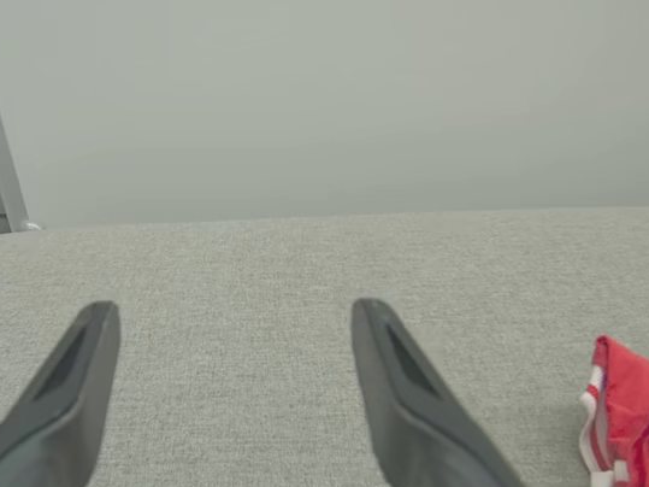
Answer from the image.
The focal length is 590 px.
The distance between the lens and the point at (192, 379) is 29 cm.
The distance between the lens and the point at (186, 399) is 28 cm.
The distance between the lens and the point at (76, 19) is 60 cm.
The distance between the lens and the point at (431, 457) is 8 cm.
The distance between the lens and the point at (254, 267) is 39 cm.
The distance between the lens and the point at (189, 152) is 68 cm.
